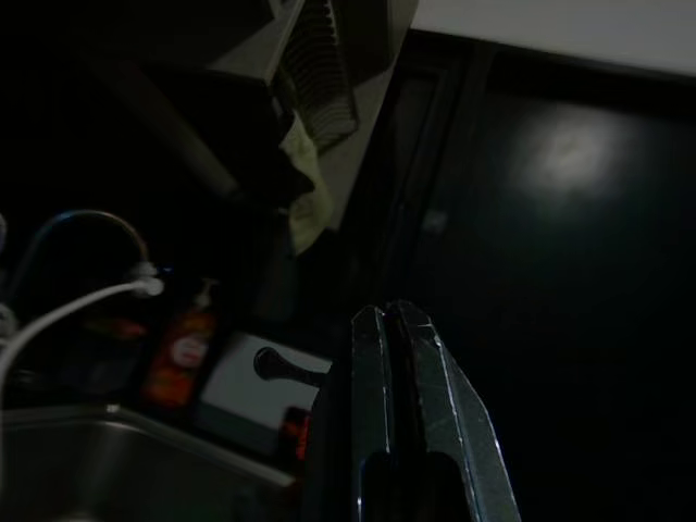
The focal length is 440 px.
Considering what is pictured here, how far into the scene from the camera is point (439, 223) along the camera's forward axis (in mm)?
1039

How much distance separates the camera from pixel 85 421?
711 mm

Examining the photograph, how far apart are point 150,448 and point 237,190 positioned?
584mm

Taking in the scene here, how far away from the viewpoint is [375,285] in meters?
1.04

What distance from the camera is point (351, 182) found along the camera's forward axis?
102.7 centimetres

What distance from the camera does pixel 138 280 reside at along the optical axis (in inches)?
27.35

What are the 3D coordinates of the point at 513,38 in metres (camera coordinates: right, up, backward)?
(0.384, 0.534, -1.070)

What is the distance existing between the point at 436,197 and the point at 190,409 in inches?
28.25

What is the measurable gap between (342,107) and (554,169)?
0.52 meters

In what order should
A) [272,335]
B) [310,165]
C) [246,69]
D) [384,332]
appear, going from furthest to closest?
1. [272,335]
2. [310,165]
3. [246,69]
4. [384,332]

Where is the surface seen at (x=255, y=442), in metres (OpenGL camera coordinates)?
(-0.190, -0.347, -0.817)

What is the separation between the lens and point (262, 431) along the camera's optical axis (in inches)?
35.28

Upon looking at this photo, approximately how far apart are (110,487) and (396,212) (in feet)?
2.58

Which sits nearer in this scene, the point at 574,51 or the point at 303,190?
the point at 303,190

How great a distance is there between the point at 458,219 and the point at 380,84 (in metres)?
0.38

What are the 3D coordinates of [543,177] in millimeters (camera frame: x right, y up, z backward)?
(444, 189, -1041)

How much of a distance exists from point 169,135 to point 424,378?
89.8 centimetres

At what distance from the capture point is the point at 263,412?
955 millimetres

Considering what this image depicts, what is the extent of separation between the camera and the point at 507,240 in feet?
3.34

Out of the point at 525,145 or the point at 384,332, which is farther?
the point at 525,145

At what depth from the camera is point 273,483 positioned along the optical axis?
737mm

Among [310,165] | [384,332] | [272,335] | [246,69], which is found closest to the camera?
[384,332]
